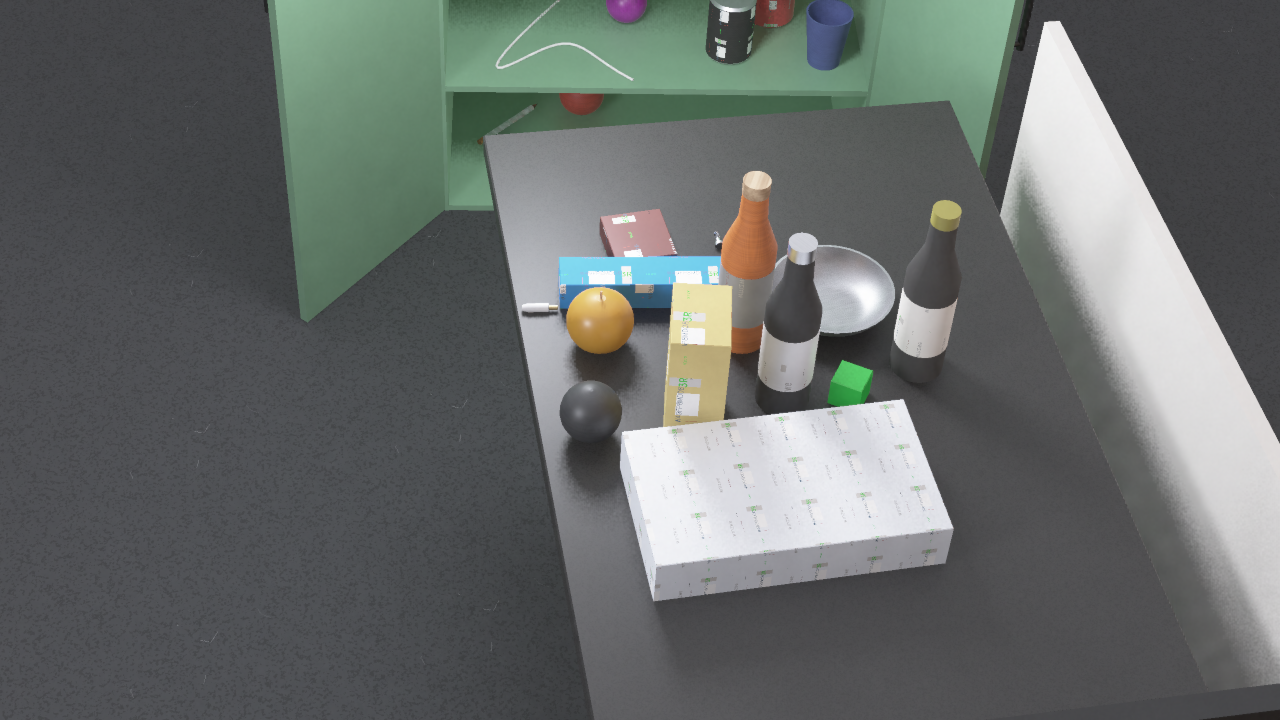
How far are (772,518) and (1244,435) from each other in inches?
19.94

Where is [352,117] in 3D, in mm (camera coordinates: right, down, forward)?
(-426, -359, 3015)

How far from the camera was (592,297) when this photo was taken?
2.239 metres

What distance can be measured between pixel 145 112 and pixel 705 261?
1.532 metres

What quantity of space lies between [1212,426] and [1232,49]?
178.2 cm

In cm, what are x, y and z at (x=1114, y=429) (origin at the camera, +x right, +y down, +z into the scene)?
(57.5, 8.4, 246.5)

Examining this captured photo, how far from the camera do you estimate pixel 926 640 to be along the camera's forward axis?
201.9 cm

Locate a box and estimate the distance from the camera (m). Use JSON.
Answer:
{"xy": [698, 354], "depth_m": 2.068}

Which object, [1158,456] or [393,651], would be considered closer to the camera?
[1158,456]

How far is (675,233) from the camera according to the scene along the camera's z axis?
2420 millimetres

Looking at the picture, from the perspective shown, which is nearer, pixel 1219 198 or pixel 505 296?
pixel 505 296

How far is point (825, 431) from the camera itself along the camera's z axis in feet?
6.992

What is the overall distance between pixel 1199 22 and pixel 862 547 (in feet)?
7.023

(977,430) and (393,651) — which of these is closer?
(977,430)

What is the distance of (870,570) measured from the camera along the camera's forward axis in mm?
2071

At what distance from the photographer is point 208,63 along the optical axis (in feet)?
11.851

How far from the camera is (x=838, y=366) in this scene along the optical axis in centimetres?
227.8

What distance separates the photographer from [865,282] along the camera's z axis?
92.75 inches
